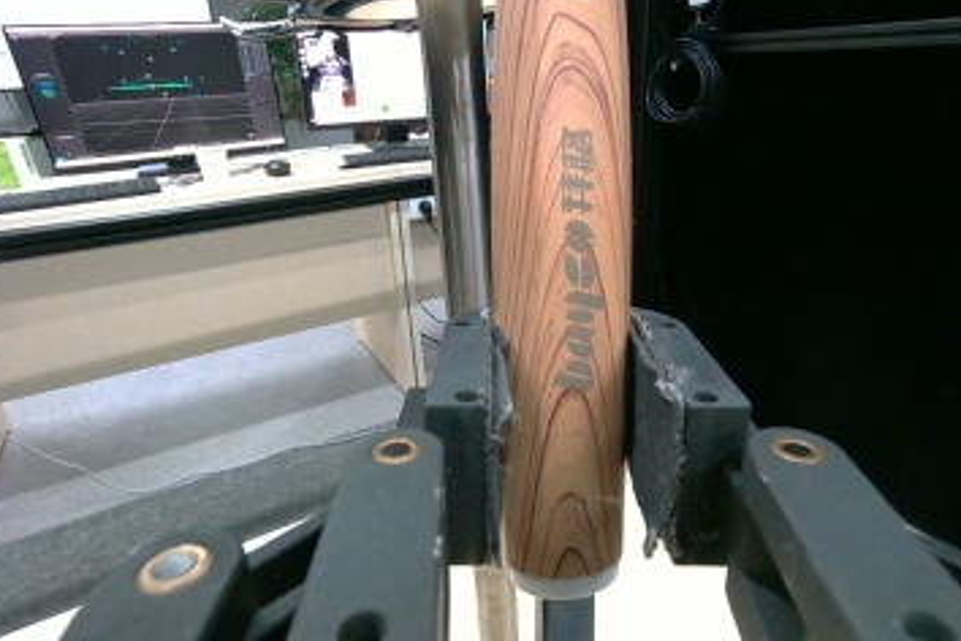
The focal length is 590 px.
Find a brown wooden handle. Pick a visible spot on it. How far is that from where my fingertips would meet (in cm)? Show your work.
Where the fingertips would meet: pixel (566, 349), depth ≈ 11.2 cm
Brown wooden handle: pixel (563, 186), depth ≈ 9.3 cm
Forward = object depth - fingertip depth = 9.3 - 11.2 = -1.9 cm
Right of the fingertips ≈ -0.2 cm
Down from the fingertips ≈ -2.7 cm
Straight-line distance = √(forward² + right² + down²) = √((-1.9)² + (-0.2)² + (-2.7)²) = 3.3 cm
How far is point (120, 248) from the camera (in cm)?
135.8
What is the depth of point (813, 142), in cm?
110.3
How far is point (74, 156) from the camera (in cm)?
155.1
